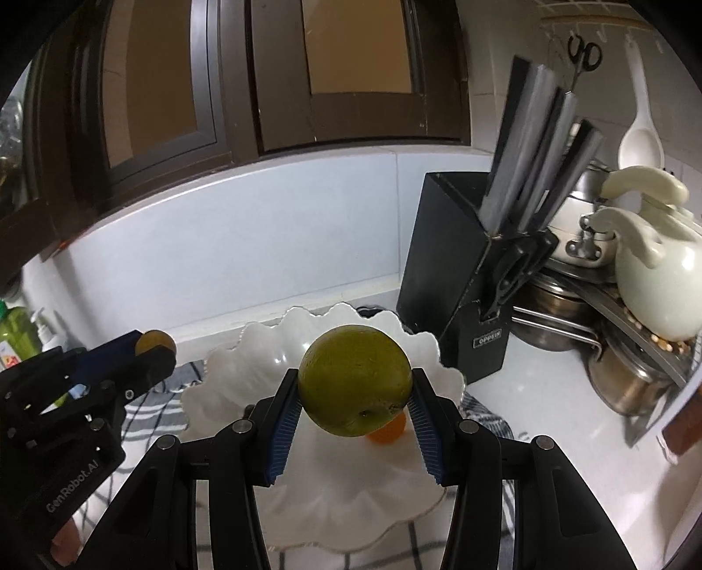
Can you tell how far point column 508, row 193 is from the camera in centimetres? Answer in JSON. -> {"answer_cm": 15.2}
Report the depth value at point column 334, row 141. I need it in centimetres. Answer in JSON. -> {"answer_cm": 34.3}
Depth estimate for point column 535, row 200, please. I need it in centimetres. Answer in JSON. -> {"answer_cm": 16.2}
What's the camera's distance to point column 566, row 178 in centimetres? Answer in JSON. -> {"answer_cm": 14.4}
Of point column 291, row 508 and point column 179, row 259, which is a longer way from the camera? Answer in JSON. -> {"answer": "point column 179, row 259"}
How long would a straight line from point column 177, row 172 to point column 334, row 141 be in centimetres? Answer in JSON. -> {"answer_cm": 26.4}
